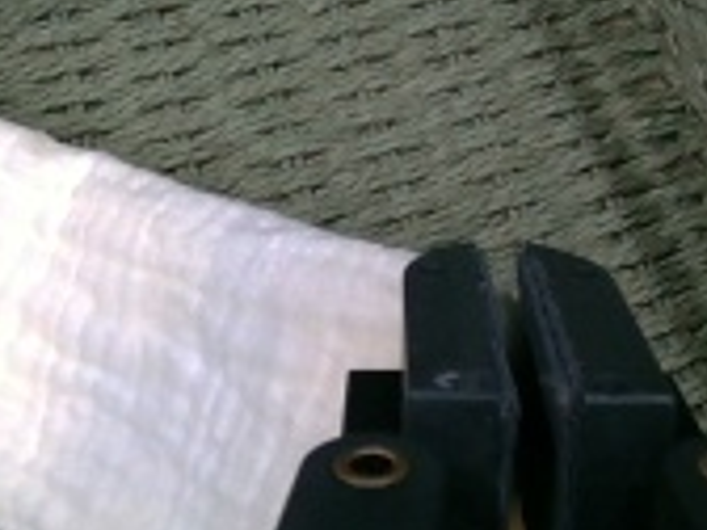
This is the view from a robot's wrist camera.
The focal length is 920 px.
| the spot at pixel x=111, y=275 camera depth | 170 millimetres. |
| the spot at pixel x=56, y=279 camera depth | 174 millimetres. |
| the spot at pixel x=389, y=52 camera depth | 260 millimetres. |
| the spot at pixel x=321, y=60 camera depth | 257 millimetres. |
| the spot at pixel x=2, y=103 camera depth | 247 millimetres. |
